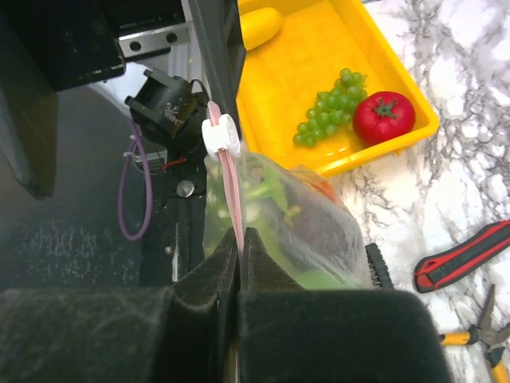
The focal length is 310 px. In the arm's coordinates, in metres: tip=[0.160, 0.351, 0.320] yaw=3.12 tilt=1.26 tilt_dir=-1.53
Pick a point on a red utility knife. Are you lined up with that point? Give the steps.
Red utility knife: pixel (436, 271)
Spot straight below the gripper: (296, 290)
Offset right in the image ≈ 0.175 m
Offset up in the image ≈ 0.015 m
Image right, in the arm's axes = (cos(yaw), sin(yaw)) = (cos(3.12), sin(3.12)) = (-1.000, 0.022)
Image up, in the arm's axes = (-sin(yaw), cos(yaw)) = (-0.022, -1.000)
Move = offset right × image right + offset up × image up = 0.175 × (-1.000, 0.022) + 0.015 × (-0.022, -1.000) = (-0.175, -0.011) m
New position = tip + move = (0.160, 0.351) + (-0.175, -0.011) = (-0.015, 0.340) m
Length of the move = √((-0.175)² + (-0.011)²) = 0.175 m
Lined up (within 0.02 m)? 0.175 ≥ 0.02, so no
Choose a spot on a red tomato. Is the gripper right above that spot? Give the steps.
Red tomato: pixel (385, 116)
Spot straight below the gripper: (296, 290)
Offset right in the image ≈ 0.135 m
Offset up in the image ≈ 0.212 m
Image right, in the arm's axes = (cos(yaw), sin(yaw)) = (cos(3.12), sin(3.12)) = (-1.000, 0.022)
Image up, in the arm's axes = (-sin(yaw), cos(yaw)) = (-0.022, -1.000)
Move = offset right × image right + offset up × image up = 0.135 × (-1.000, 0.022) + 0.212 × (-0.022, -1.000) = (-0.140, -0.209) m
New position = tip + move = (0.160, 0.351) + (-0.140, -0.209) = (0.020, 0.142) m
Length of the move = √((-0.140)² + (-0.209)²) = 0.252 m
Lined up (within 0.02 m)? 0.252 ≥ 0.02, so no
